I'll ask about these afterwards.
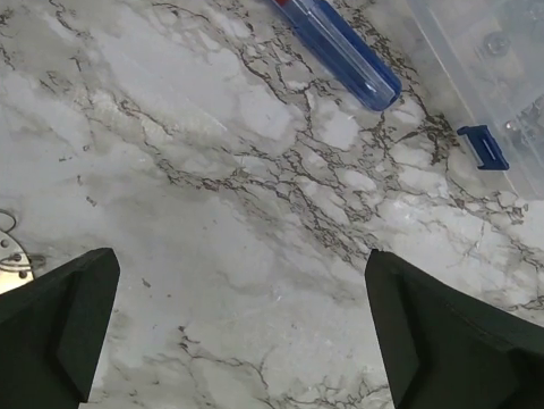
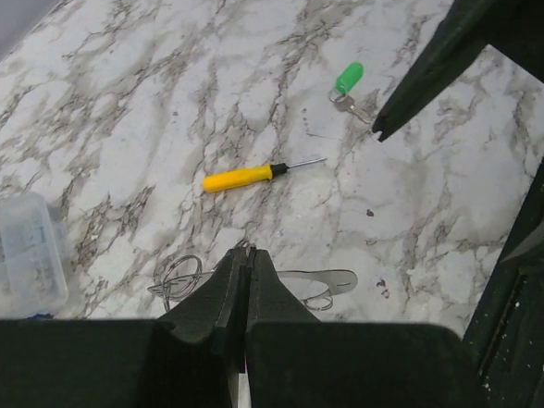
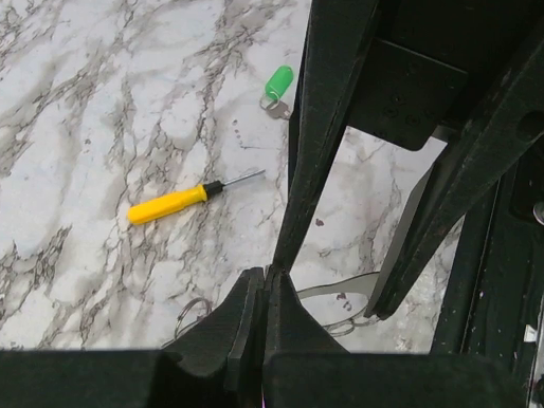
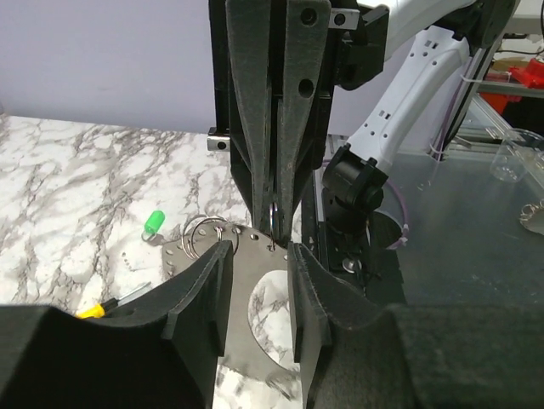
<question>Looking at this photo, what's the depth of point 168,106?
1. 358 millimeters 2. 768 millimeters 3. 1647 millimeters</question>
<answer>2. 768 millimeters</answer>
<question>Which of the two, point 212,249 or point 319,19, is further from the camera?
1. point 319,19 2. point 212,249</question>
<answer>1. point 319,19</answer>
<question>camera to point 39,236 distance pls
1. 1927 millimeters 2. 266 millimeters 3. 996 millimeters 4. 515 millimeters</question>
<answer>4. 515 millimeters</answer>
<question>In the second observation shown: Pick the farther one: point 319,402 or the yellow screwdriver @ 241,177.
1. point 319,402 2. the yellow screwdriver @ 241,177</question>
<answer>2. the yellow screwdriver @ 241,177</answer>
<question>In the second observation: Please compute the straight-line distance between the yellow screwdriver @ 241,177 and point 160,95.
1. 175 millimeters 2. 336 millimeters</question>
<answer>1. 175 millimeters</answer>
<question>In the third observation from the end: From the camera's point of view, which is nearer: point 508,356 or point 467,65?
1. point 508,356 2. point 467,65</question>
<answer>2. point 467,65</answer>
